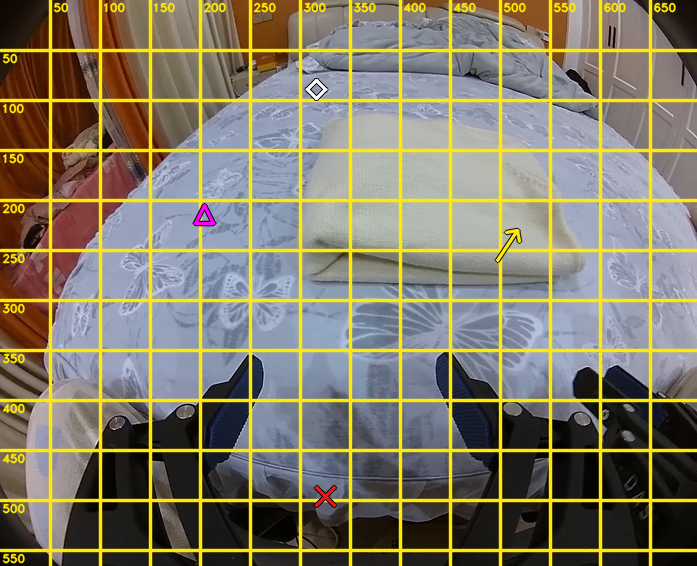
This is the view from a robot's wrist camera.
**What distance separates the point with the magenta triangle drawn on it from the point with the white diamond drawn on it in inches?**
23.4 inches

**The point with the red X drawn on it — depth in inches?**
5.6 inches

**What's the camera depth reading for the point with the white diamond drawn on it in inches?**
24.7 inches

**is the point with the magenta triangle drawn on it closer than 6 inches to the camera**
no

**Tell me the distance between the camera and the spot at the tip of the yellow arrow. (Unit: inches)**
7.3 inches

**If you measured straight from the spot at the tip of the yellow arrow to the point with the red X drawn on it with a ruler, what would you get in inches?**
9.8 inches

